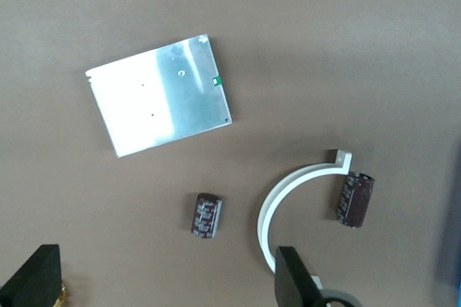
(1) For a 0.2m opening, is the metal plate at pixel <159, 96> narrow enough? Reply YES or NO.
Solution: YES
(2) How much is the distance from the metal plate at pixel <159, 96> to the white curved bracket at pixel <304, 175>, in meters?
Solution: ~0.190m
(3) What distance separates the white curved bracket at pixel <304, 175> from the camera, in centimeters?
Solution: ~42.3cm
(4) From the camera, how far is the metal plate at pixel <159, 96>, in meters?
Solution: ~0.385m
